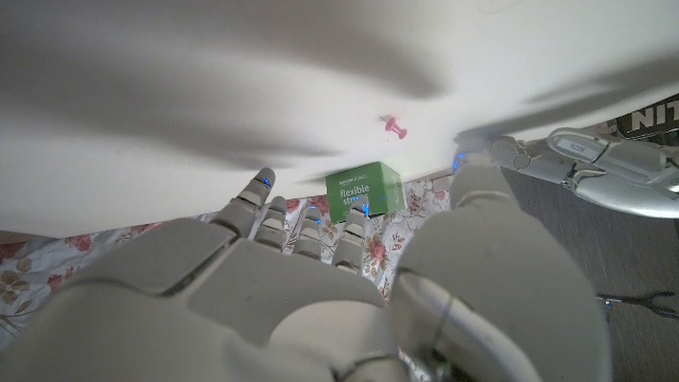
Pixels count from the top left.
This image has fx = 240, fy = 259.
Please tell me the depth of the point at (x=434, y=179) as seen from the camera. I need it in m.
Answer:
The distance between the lens and the point at (x=434, y=179) is 0.899 m.
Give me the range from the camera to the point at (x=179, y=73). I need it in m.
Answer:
The range from the camera to the point at (x=179, y=73) is 0.089 m.
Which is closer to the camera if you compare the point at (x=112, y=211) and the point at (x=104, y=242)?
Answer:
Comparing the point at (x=112, y=211) and the point at (x=104, y=242), the smaller distance from the camera belongs to the point at (x=112, y=211).
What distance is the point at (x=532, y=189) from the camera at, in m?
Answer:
The distance between the lens and the point at (x=532, y=189) is 1.759 m.
